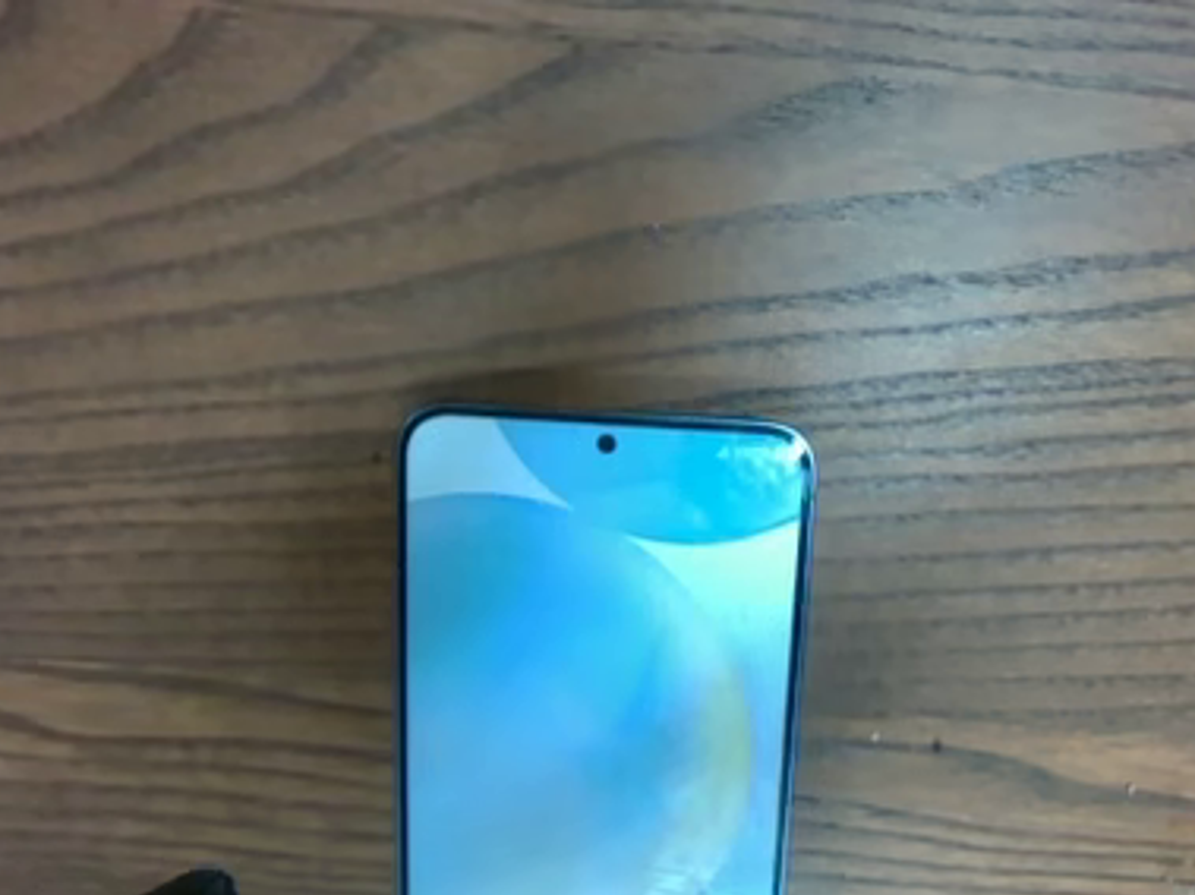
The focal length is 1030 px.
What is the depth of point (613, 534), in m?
0.188
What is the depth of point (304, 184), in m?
0.184
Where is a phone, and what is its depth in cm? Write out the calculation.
Location: (606, 534)
Opposite edges: (398, 769), (789, 773)
Size in the image = sqrt((789 - 398)^2 + (773 - 769)^2) = 391 px
Physical size ≈ 7.5 cm
Depth = focal length * physical size / size in the image = 1030 * 7.5 / 391 = 19.8 cm
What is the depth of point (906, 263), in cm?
19.0
